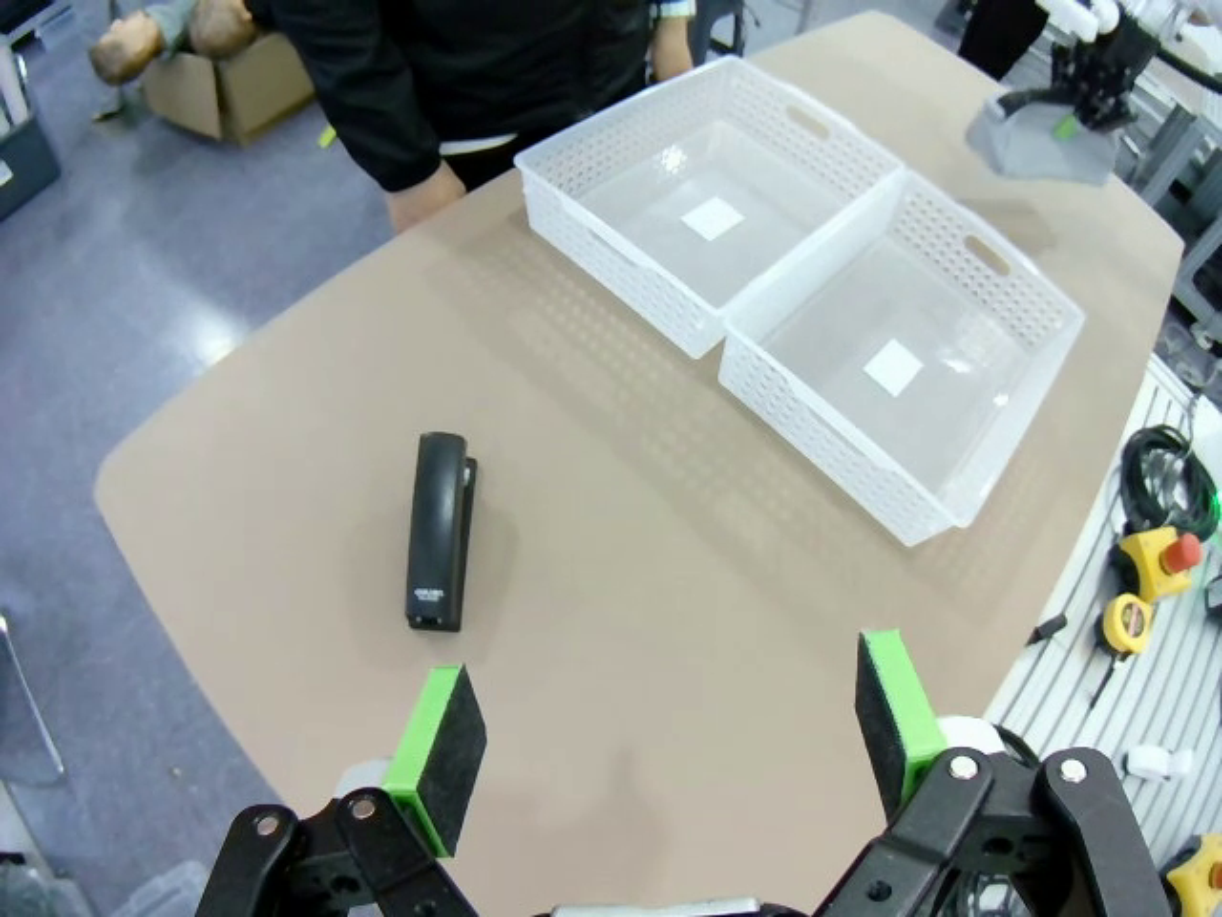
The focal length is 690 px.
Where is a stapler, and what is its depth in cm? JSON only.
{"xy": [436, 530], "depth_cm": 39.8}
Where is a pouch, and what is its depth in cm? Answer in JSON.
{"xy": [1041, 140], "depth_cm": 57.6}
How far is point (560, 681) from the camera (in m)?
0.415
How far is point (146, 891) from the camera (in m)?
0.985
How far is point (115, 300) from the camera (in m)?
1.588
